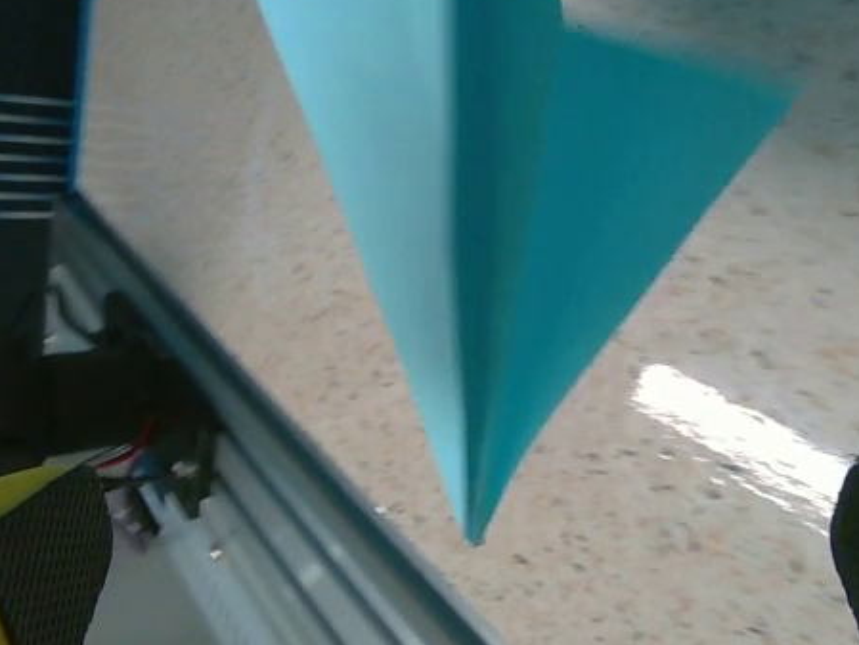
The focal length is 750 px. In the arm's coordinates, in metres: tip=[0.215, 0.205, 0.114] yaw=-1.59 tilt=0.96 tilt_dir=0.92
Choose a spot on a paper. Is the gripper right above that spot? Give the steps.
Paper: pixel (490, 278)
Going straight down, the gripper lands at: (839, 392)
Gap right in the image ≈ -0.010 m
Gap up in the image ≈ 0.027 m
Image right, in the arm's axes = (cos(yaw), sin(yaw)) = (cos(-1.59), sin(-1.59)) = (-0.019, -1.000)
Image up, in the arm's axes = (-sin(yaw), cos(yaw)) = (1.000, -0.019)
Move = gap right · image right + gap up · image up = -0.010 · (-0.019, -1.000) + 0.027 · (1.000, -0.019) = (0.027, 0.009) m
Target = tip + move = (0.215, 0.205) + (0.027, 0.009) = (0.242, 0.214) m
Length of the move = √(0.027² + 0.009²) = 0.028 m
Lined up (within 0.02 m)? 0.028 ≥ 0.02, so no
